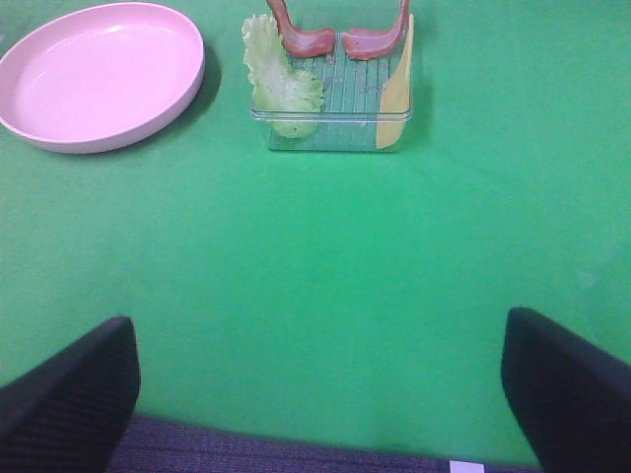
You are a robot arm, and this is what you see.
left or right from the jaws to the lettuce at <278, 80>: Left
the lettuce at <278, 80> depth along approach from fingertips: 0.367 meters
